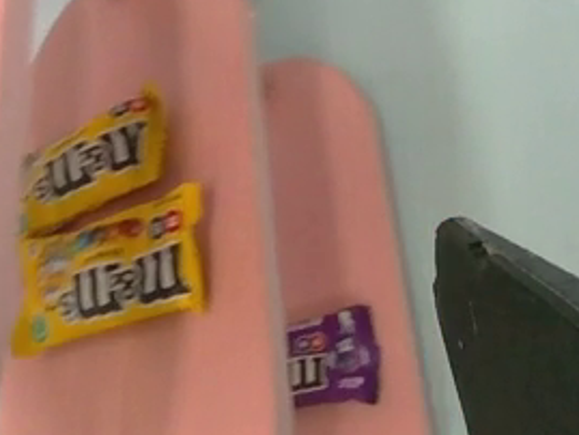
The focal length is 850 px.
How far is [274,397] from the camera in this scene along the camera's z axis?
0.375m

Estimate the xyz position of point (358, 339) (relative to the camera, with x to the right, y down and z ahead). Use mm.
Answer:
(41, 74, 538)

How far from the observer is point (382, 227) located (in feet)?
1.867

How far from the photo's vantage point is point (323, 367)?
540 millimetres

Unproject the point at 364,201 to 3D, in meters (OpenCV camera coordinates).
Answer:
(0.049, -0.012, 0.581)

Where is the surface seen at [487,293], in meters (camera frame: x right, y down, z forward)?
(0.029, 0.011, 0.129)

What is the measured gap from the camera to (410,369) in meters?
0.525

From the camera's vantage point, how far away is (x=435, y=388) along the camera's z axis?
539mm

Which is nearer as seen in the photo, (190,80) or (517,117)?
(190,80)

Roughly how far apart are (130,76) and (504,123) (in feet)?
0.825

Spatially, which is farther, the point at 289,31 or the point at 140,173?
the point at 289,31

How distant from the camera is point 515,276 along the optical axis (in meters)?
0.119

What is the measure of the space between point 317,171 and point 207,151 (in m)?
0.181

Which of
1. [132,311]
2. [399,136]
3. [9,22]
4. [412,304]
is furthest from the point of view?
[399,136]

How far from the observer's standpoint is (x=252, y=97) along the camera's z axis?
1.456 feet

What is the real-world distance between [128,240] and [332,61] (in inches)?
12.04

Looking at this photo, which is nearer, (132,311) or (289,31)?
(132,311)

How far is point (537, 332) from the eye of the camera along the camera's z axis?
0.365 ft

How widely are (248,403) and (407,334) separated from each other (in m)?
0.182

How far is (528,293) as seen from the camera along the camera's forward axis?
11.4 cm

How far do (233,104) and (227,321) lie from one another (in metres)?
0.117

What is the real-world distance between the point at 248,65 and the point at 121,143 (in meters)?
0.081

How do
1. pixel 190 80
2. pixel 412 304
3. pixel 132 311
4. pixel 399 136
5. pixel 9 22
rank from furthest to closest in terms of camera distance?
pixel 399 136 → pixel 412 304 → pixel 190 80 → pixel 132 311 → pixel 9 22
